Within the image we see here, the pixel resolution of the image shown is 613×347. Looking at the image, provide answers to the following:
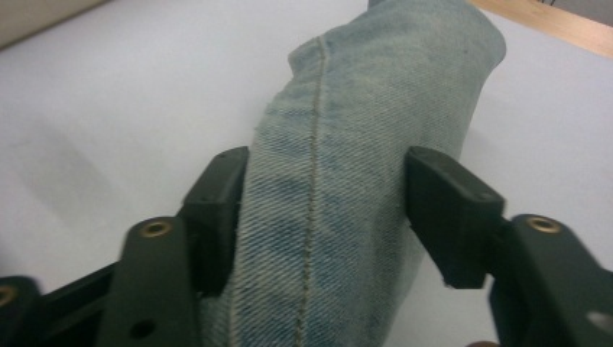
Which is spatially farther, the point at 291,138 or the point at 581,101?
the point at 581,101

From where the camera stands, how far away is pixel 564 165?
0.602ft

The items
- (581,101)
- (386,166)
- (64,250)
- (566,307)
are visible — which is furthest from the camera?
(581,101)

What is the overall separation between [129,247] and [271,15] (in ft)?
0.780

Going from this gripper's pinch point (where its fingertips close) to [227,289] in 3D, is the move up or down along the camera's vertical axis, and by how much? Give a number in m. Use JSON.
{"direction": "down", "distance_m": 0.019}

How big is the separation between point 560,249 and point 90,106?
0.231m

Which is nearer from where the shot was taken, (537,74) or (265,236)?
(265,236)

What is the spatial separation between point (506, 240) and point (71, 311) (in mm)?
94

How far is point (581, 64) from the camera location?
0.237 m

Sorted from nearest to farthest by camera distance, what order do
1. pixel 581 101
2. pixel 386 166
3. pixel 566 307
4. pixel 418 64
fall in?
pixel 566 307
pixel 386 166
pixel 418 64
pixel 581 101

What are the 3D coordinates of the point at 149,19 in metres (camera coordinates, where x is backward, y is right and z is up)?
(-0.242, -0.121, 0.120)

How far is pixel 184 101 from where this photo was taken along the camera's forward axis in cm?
19.7

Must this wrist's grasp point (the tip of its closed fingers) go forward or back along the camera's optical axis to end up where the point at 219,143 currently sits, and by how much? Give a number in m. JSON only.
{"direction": "forward", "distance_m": 0.068}

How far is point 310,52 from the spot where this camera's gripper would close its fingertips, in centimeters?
5.8

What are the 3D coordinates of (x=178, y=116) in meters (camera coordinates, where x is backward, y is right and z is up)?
(-0.190, -0.077, 0.035)

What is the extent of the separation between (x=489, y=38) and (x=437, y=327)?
140 mm

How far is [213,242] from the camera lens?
0.074m

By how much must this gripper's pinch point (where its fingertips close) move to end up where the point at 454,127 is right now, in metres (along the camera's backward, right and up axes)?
(-0.015, 0.052, 0.027)

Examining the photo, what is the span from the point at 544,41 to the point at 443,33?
0.621 ft

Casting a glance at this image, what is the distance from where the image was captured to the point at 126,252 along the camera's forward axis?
63 mm

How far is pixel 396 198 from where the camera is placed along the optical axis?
0.095 m

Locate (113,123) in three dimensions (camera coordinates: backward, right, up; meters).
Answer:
(-0.185, -0.114, 0.030)

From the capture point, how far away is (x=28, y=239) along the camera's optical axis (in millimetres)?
145

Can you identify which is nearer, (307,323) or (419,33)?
(307,323)

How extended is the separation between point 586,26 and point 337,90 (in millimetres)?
348

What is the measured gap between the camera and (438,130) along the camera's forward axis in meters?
0.116

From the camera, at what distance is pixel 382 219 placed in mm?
89
